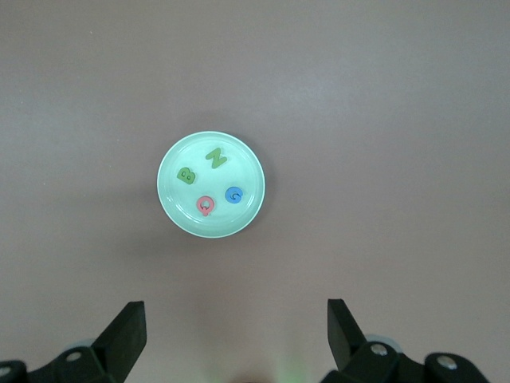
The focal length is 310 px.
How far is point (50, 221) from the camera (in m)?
0.609
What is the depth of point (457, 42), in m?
0.533
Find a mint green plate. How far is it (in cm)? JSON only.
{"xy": [211, 183], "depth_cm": 58.5}
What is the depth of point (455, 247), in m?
0.602
